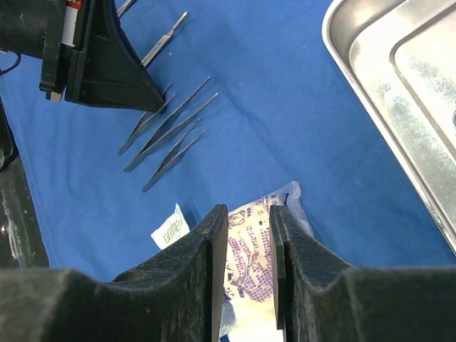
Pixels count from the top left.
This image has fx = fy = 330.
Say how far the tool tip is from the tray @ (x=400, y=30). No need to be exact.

19cm

